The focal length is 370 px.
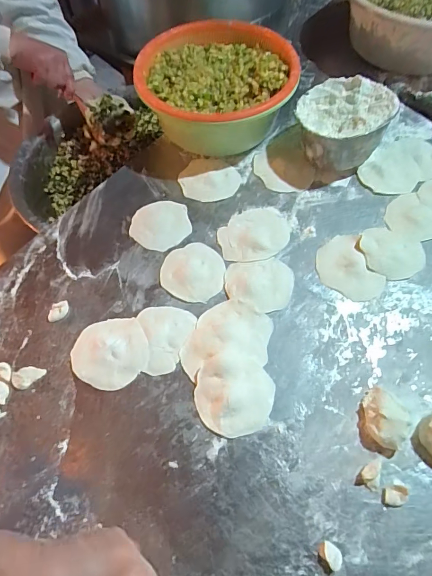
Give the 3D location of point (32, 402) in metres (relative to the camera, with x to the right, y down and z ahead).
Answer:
(-0.235, 0.147, 0.477)

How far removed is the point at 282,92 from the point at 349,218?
0.225m

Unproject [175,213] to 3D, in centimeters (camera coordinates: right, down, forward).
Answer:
(-6.6, -12.2, 60.9)

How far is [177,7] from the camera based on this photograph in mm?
854

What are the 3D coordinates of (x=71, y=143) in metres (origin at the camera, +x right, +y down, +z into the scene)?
(-0.347, -0.347, 0.894)

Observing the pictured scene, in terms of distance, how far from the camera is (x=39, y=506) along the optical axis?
0.418 meters

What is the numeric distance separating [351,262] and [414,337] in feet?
0.435

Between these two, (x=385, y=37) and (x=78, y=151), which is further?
(x=78, y=151)

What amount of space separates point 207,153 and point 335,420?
48.8cm

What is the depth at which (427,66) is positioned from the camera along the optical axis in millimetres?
740

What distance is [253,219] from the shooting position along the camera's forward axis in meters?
0.603

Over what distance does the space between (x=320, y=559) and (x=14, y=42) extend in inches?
37.00

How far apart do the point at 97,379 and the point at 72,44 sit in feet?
2.496

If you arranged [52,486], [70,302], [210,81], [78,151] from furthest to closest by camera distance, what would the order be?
[78,151]
[210,81]
[70,302]
[52,486]

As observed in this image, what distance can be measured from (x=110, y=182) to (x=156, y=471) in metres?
0.472

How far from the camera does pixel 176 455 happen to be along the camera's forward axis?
0.438 metres

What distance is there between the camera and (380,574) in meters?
0.374

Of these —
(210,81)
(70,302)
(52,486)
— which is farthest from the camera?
(210,81)

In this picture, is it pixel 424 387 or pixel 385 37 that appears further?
pixel 385 37

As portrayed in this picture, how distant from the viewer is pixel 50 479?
430mm

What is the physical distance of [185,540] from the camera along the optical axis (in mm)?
398

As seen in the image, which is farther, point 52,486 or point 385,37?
point 385,37

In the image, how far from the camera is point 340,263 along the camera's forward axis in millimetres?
545
